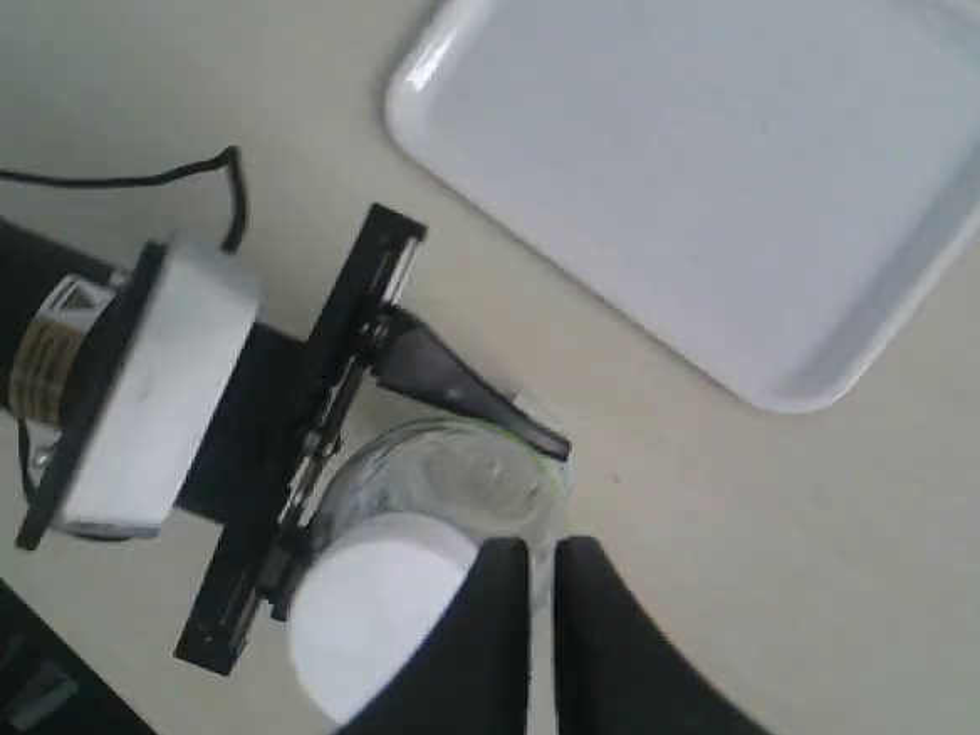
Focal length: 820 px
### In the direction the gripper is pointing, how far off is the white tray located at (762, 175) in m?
approximately 0.285 metres

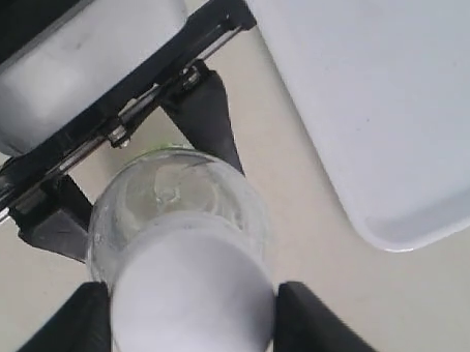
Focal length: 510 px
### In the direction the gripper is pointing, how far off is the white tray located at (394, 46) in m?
approximately 0.251 metres

